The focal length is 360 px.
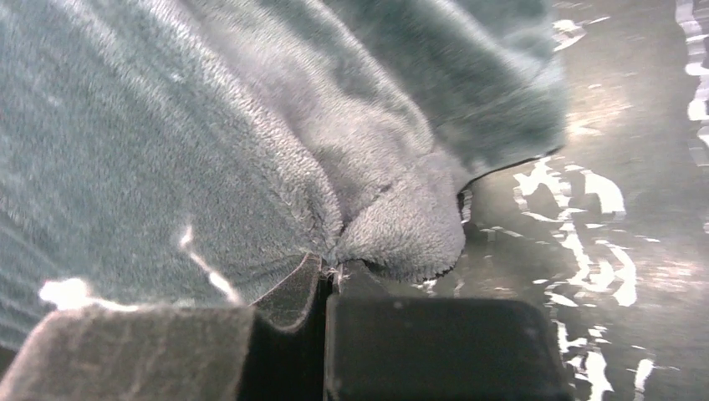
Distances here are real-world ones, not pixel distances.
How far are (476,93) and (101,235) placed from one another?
21.7 centimetres

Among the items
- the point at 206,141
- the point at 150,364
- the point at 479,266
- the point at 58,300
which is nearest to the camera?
the point at 150,364

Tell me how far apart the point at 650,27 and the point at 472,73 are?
100 millimetres

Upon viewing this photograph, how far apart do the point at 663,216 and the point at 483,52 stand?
136 mm

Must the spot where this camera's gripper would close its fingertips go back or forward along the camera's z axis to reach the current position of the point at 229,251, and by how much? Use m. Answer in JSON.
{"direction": "forward", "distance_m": 0.024}

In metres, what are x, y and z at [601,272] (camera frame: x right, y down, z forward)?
(0.147, 0.041, 0.215)

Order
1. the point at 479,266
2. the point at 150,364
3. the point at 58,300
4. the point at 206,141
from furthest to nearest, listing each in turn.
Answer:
the point at 479,266 → the point at 58,300 → the point at 206,141 → the point at 150,364

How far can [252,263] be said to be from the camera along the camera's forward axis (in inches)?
6.72

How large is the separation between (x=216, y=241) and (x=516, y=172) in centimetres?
18.4

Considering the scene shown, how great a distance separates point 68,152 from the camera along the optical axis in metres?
0.169

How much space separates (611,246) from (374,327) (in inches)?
9.22

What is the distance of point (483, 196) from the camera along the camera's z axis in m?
0.243

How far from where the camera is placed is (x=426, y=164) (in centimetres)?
17.0

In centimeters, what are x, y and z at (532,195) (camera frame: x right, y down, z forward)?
(11.2, -0.6, 22.9)

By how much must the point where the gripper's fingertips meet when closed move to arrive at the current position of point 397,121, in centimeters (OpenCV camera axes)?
(2.8, -5.7, 2.5)

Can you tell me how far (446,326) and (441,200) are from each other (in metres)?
0.135

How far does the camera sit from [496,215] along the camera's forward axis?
0.240 metres

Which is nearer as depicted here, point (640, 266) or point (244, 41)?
point (244, 41)

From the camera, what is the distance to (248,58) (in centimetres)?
16.4

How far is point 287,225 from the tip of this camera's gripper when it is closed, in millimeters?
23

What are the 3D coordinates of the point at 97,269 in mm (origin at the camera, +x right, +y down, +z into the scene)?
(-136, 34, 190)

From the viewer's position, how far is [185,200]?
172 mm

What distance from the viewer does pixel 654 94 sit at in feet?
0.652

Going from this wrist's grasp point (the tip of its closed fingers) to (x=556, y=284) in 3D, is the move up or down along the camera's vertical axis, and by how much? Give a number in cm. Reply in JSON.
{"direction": "down", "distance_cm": 3.3}

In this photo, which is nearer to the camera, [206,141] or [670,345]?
[206,141]

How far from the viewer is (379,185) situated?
0.512ft

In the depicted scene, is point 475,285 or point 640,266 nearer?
point 640,266
